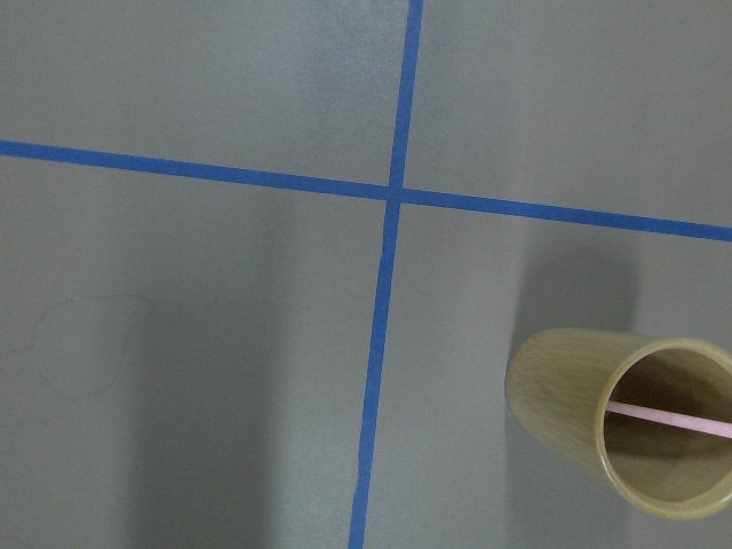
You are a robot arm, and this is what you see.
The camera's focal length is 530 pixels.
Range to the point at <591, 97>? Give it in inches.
14.9

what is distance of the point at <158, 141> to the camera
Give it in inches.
14.3

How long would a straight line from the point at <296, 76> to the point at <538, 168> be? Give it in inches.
7.2

